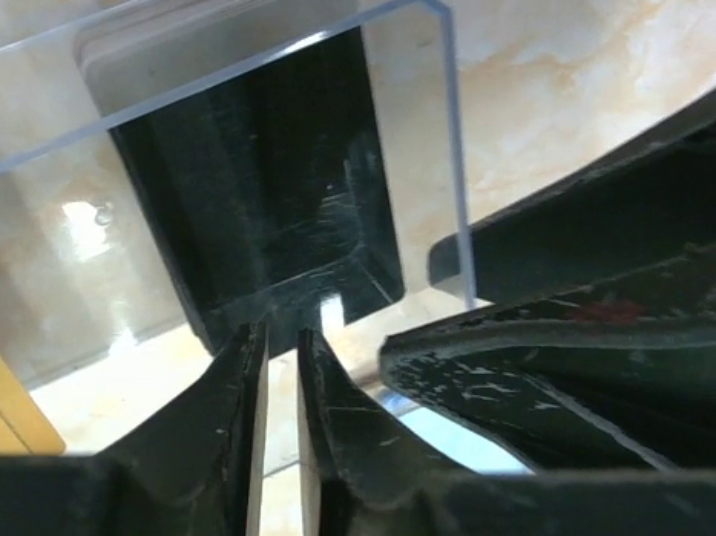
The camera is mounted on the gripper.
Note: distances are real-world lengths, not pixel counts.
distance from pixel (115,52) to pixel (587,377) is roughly 106 mm
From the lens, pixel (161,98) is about 112 mm away.
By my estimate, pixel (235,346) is 124 mm from the camera.
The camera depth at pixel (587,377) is 115 mm.
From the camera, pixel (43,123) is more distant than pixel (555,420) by 21 mm.
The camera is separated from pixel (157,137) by 121 mm.
